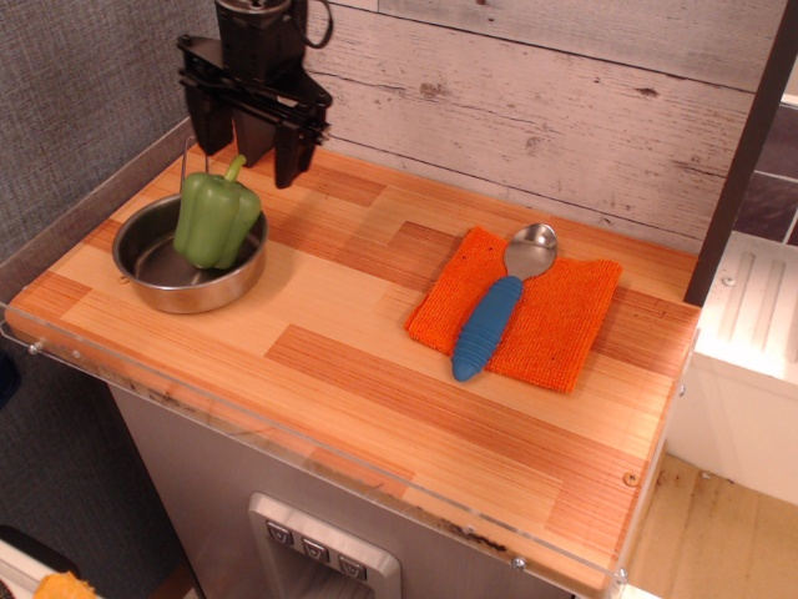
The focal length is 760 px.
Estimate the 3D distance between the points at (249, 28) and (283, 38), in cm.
2.5
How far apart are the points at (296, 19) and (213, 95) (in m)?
0.070
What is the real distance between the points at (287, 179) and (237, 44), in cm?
8.2
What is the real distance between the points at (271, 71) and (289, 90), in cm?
1.5
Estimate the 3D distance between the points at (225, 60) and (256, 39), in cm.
3.0
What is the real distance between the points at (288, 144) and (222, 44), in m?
0.064
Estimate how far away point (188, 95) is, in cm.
44.8
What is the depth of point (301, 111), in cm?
42.8
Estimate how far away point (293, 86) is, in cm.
42.4
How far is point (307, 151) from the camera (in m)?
0.464
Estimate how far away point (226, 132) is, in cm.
48.5
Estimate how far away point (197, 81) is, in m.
0.441
